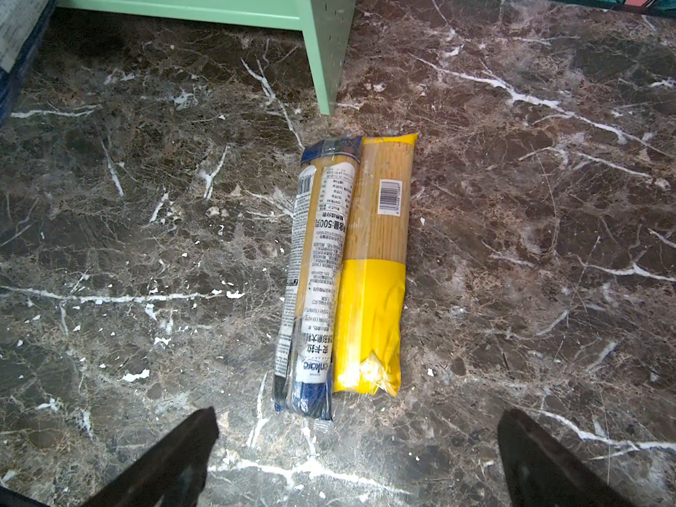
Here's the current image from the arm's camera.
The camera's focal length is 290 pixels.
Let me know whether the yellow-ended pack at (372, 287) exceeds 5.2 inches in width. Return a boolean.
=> false
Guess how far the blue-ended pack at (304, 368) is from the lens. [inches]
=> 10.4 inches
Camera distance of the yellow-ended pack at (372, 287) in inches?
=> 11.3 inches
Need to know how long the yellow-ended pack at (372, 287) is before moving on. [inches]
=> 10.0 inches
